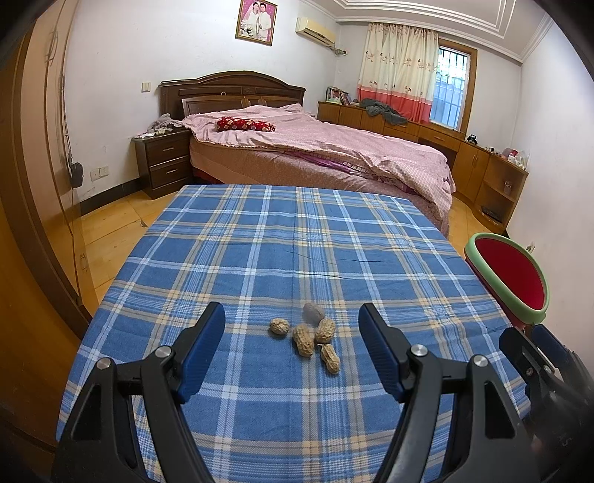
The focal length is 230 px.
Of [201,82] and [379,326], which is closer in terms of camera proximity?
[379,326]

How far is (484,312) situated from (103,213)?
2204 mm

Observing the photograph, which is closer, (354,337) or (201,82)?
(354,337)

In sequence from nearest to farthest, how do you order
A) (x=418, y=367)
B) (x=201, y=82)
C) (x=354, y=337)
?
1. (x=418, y=367)
2. (x=354, y=337)
3. (x=201, y=82)

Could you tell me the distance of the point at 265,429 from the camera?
0.132m

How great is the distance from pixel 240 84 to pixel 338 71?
213.1cm

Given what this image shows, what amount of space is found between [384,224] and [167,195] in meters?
1.775

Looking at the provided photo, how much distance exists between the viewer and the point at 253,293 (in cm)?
24.9

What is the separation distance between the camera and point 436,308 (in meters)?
0.242

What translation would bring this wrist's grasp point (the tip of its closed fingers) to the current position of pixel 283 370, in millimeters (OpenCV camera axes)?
(-9, 74, 48)

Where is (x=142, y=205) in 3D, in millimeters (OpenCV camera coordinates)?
(-1218, -324, 1512)

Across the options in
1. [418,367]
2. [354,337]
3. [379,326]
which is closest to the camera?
[418,367]

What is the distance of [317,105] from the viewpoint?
322.0 cm

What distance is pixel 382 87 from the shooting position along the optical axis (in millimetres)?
2753

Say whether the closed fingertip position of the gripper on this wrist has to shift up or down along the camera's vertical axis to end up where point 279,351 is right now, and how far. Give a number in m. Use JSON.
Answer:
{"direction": "down", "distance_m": 0.062}

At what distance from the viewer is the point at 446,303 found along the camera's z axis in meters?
0.251

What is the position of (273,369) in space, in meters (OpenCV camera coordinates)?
(-0.019, 0.107, 0.178)

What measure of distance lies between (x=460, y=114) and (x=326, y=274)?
3756 millimetres

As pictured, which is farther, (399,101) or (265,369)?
(399,101)

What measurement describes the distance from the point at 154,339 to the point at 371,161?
102.2 centimetres

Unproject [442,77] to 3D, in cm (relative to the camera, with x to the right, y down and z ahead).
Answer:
(225.5, -255.3, 219.4)

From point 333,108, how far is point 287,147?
8.733 ft

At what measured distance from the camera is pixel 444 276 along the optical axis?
29.5 cm

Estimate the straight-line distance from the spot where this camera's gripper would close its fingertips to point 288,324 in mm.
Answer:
89

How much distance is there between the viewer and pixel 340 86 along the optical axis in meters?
3.181

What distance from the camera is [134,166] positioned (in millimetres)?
1573

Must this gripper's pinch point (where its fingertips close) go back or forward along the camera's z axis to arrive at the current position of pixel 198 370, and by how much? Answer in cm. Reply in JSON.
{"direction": "back", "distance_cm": 5.8}
